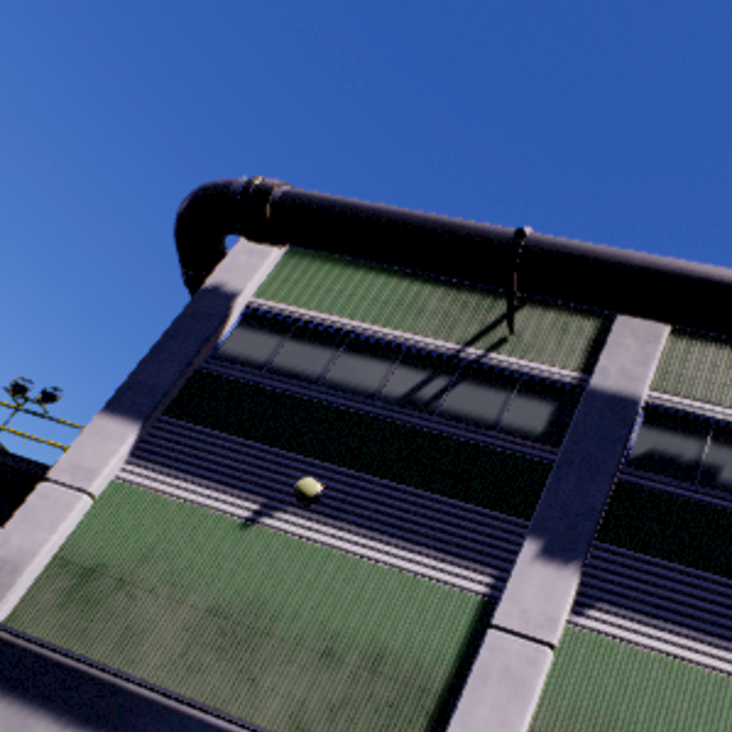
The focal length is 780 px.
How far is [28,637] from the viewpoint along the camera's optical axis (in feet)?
37.7

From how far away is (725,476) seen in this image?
1192cm

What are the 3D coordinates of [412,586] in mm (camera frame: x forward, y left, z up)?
(11320, -693, -3289)

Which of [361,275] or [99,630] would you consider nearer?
[99,630]

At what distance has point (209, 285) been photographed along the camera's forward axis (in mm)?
16681

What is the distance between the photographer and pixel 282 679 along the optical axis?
34.8ft

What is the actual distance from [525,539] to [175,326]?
8209 millimetres

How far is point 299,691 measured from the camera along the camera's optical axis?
34.2 ft

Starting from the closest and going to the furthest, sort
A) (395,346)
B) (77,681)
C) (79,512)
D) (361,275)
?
(77,681)
(79,512)
(395,346)
(361,275)

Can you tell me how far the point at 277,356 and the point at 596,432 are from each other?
6.24 meters

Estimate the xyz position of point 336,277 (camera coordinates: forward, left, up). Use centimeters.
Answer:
(1660, 52, 165)

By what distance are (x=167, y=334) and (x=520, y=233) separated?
6.90 metres

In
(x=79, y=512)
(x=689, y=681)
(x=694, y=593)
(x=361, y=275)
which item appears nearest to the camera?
(x=689, y=681)

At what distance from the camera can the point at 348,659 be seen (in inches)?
419

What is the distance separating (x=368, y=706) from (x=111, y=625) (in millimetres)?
4208

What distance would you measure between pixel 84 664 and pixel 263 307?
7686mm

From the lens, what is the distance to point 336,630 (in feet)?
36.1

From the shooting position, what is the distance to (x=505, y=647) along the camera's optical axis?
10160 millimetres

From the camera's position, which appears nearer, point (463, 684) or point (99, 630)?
point (463, 684)

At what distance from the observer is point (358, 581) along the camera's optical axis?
1154cm

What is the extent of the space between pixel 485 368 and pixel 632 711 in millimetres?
6762

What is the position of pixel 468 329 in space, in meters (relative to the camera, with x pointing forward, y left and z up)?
(14.99, -1.97, 0.62)
